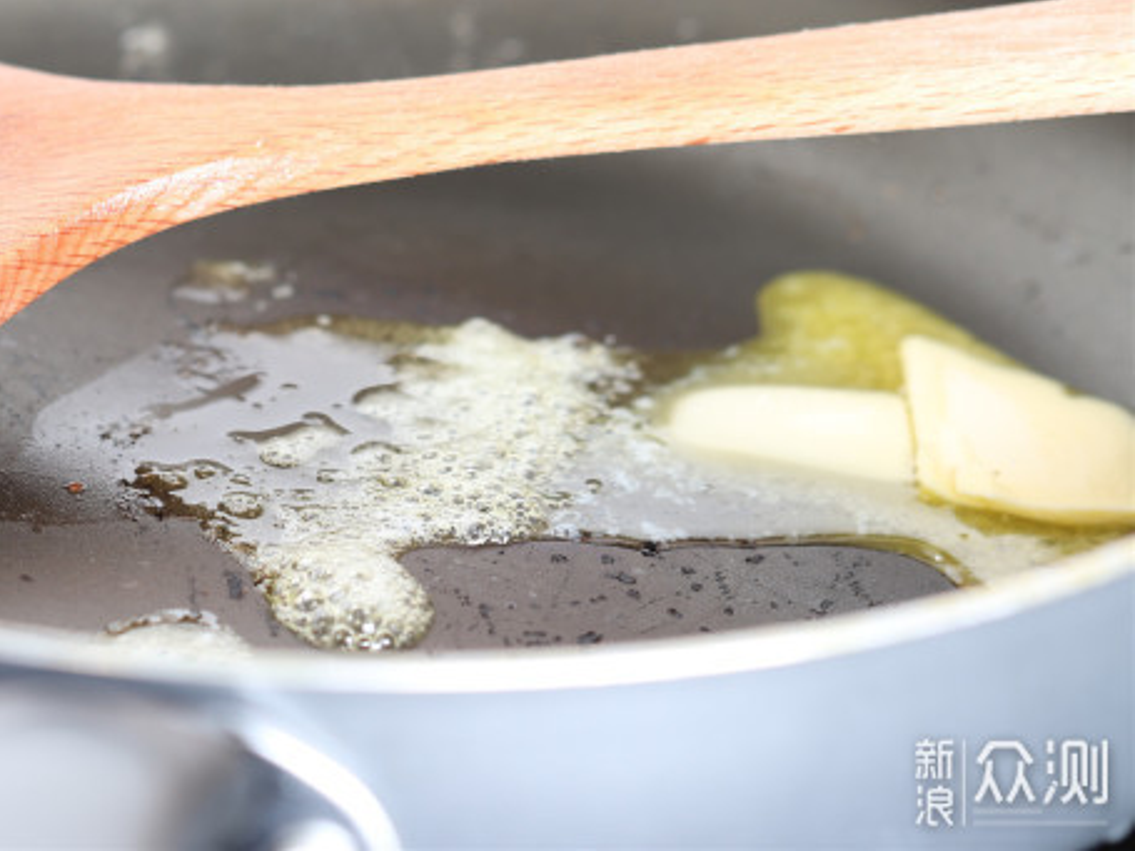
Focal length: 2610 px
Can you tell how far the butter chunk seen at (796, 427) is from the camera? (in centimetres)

34.0

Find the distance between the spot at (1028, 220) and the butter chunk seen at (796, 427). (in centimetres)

6.2

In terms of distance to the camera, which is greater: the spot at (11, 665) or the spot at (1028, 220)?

spot at (1028, 220)

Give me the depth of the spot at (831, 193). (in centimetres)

39.0

